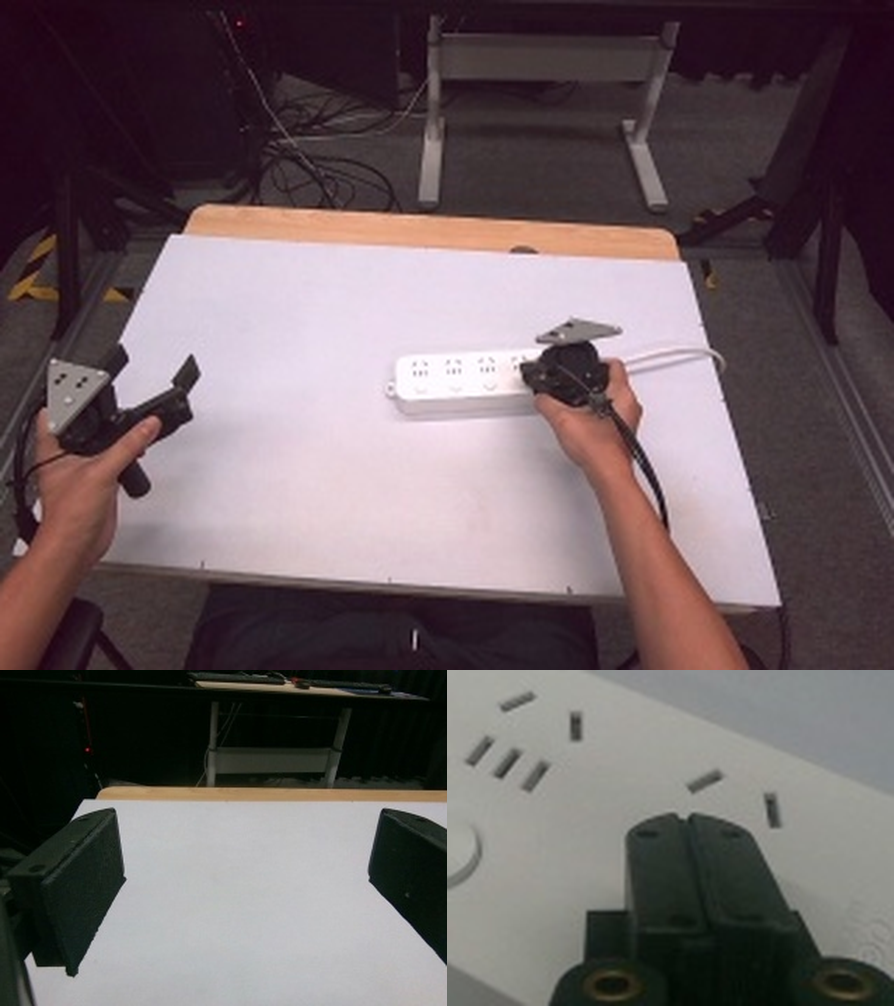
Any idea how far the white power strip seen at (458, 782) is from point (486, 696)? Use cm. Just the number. 2.2
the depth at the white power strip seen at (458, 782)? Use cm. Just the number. 12.8
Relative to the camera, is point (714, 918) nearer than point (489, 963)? yes
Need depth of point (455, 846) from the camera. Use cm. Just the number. 11.9
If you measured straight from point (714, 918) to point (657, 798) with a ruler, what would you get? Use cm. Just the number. 5.7
